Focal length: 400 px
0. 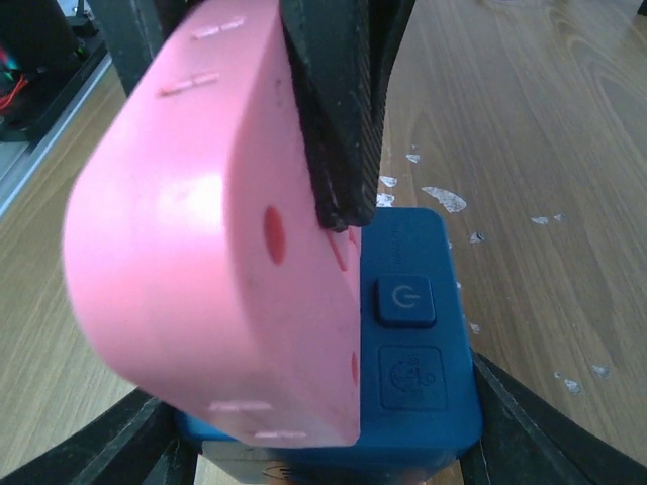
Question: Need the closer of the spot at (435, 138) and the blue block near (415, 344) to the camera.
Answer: The blue block near (415, 344).

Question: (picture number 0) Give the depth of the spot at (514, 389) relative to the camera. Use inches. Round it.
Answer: 3 inches.

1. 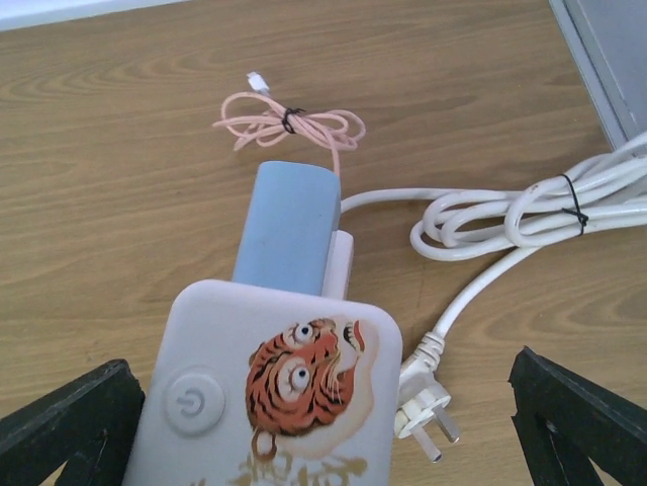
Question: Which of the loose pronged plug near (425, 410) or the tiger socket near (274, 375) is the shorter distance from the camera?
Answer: The tiger socket.

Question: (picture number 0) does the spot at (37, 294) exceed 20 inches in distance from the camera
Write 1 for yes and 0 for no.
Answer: 0

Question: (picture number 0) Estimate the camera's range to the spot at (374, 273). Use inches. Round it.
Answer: 3 inches.

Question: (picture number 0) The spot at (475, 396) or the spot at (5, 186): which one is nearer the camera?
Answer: The spot at (475, 396).

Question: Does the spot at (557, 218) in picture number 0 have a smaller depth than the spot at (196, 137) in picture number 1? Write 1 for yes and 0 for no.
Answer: 1

